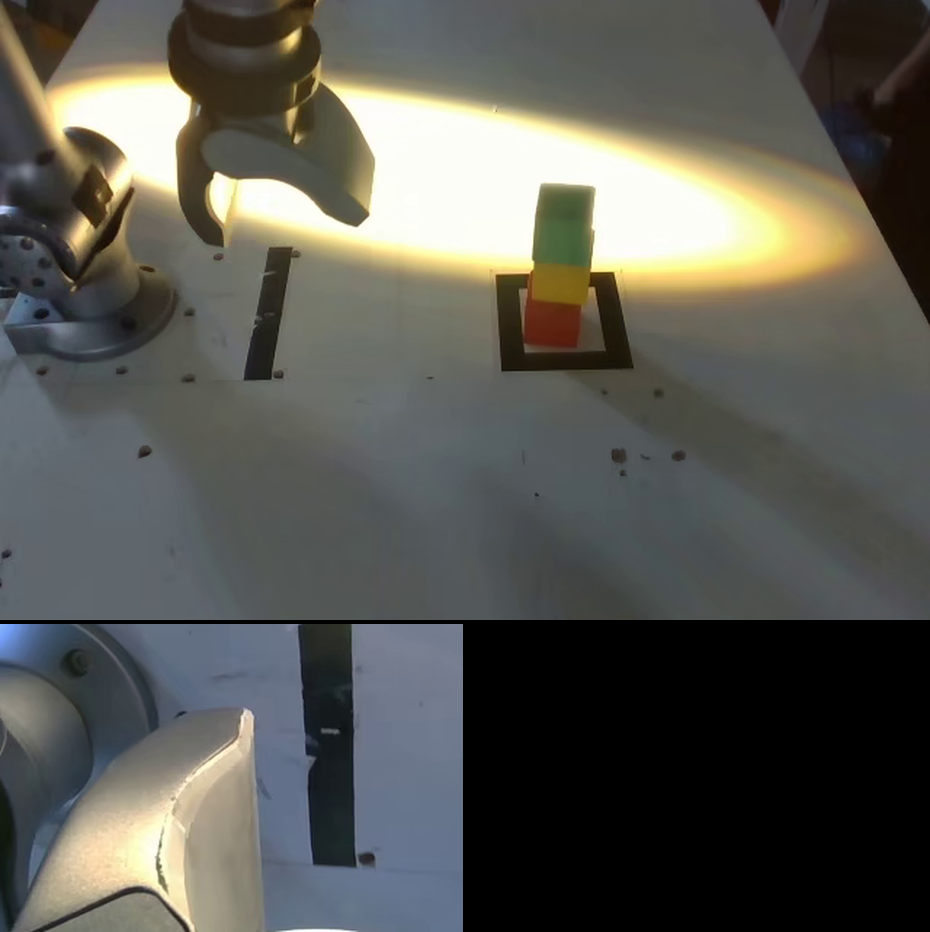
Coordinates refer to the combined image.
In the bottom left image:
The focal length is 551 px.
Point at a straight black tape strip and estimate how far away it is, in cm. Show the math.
Position in the image: (324, 683)
Opposite edges: (304, 692), (353, 690)
Size in pixels = √((353 − 304)² + (692 − 690)²) = 49 px
Physical size ≈ 2.0 cm
Distance from the camera = focal length × physical size / size in pixels = 551 × 2.0 / 49 = 22.5 cm
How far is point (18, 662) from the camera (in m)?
0.224
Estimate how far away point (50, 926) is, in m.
0.070
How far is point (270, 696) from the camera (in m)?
0.228
